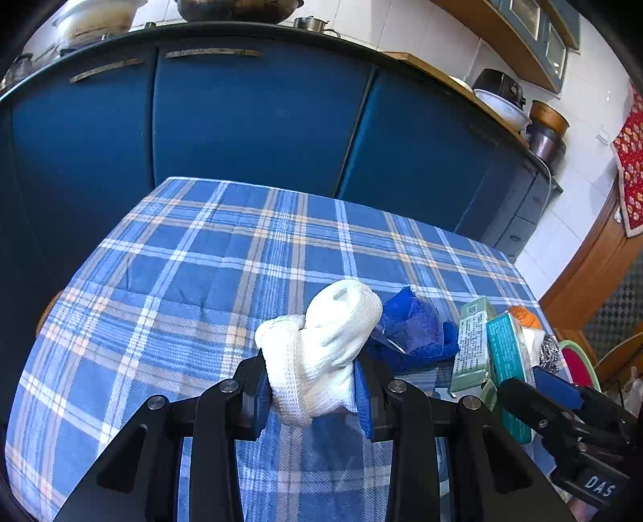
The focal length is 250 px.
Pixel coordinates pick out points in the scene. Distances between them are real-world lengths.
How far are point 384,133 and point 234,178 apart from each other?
31.6cm

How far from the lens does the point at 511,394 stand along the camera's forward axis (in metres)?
0.09

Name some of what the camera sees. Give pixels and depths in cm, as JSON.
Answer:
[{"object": "checked tablecloth", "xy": [193, 281], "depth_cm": 17.4}, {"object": "white knitted cloth wad", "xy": [322, 349], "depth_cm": 8.8}]

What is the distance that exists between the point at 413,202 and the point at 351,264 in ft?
1.53

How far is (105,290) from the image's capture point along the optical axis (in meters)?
0.14

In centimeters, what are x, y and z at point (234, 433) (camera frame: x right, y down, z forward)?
(-2.6, 5.2, 6.5)

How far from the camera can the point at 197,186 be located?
282 mm

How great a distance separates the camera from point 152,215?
0.22 m

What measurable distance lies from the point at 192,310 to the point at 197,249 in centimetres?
6.7

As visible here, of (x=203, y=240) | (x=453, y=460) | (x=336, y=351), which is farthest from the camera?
(x=203, y=240)

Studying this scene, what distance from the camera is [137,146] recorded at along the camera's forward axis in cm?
30.5

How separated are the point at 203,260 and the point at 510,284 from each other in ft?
1.29

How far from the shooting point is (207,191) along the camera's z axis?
0.28 m

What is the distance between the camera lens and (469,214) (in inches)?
27.54

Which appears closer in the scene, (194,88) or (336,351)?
(336,351)

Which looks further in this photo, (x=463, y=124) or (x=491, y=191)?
(x=491, y=191)

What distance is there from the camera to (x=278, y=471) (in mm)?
97

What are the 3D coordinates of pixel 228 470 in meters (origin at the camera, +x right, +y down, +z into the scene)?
(-0.021, 0.048, 0.043)
